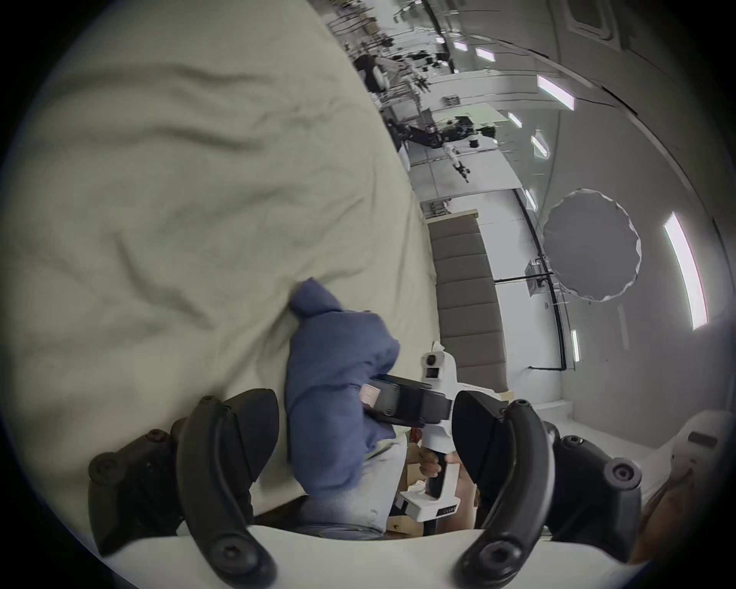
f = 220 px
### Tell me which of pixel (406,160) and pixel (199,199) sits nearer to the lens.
I'd say pixel (199,199).

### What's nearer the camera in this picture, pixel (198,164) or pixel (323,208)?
Pixel (198,164), I think.

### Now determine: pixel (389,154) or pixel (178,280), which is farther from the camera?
Pixel (389,154) sits farther back.

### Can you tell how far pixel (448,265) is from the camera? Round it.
About 126 centimeters from the camera.

